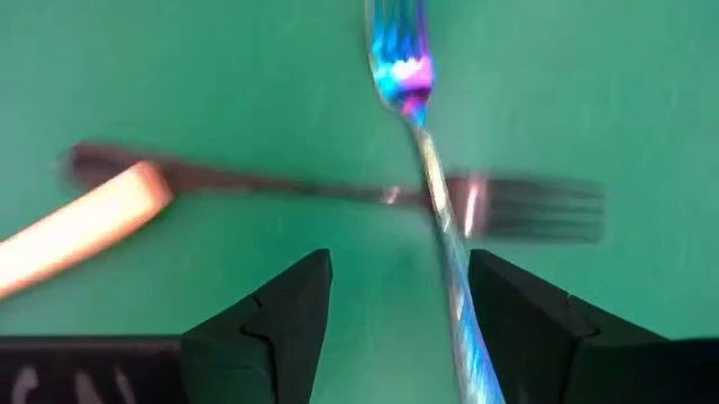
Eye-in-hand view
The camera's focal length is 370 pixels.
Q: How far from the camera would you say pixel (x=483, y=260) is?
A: ~9.5 centimetres
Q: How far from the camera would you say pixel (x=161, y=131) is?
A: ~14.7 centimetres
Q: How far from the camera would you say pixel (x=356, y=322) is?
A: ~15.3 centimetres
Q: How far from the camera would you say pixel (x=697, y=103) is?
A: ~16.7 centimetres
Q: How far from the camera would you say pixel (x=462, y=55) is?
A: ~15.8 centimetres
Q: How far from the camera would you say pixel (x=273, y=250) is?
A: ~15.0 centimetres
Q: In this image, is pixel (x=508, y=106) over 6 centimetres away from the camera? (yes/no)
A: Yes
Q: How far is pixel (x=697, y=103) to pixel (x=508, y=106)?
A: ~9.1 centimetres
